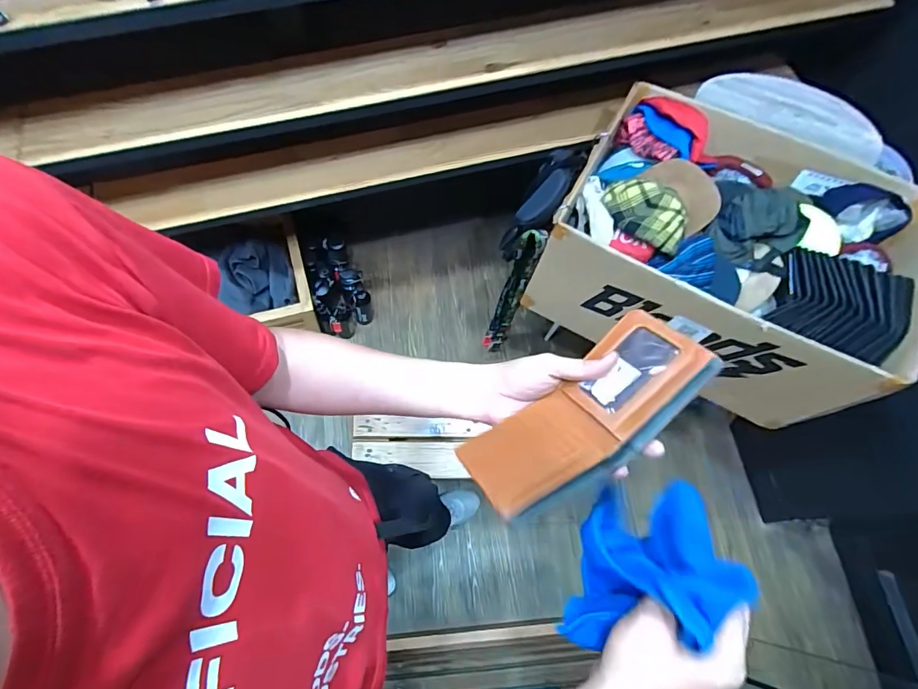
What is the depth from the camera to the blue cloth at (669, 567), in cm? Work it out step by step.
Opposite edges: (569, 600), (757, 600)
Physical size across the view: about 14.4 cm
Size in the image = 757 - 569 = 188 px
Focal length: about 450 px
Distance = focal length * physical size / size in the image = 450 * 14.4 / 188 = 34.5 cm
